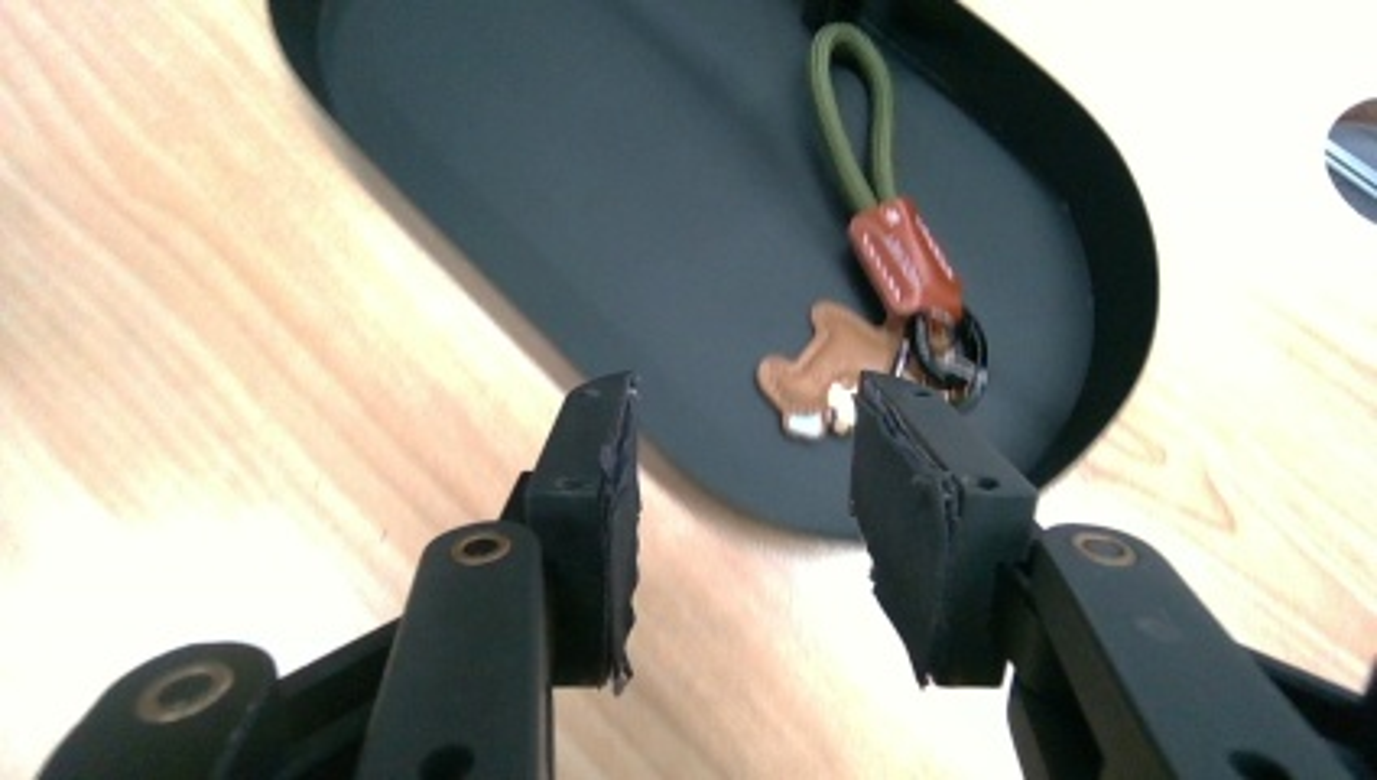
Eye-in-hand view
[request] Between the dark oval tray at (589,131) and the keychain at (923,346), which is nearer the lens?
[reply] the keychain
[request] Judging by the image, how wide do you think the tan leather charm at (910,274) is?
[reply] 2.2 centimetres
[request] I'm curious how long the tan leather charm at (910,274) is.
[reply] 3.7 centimetres
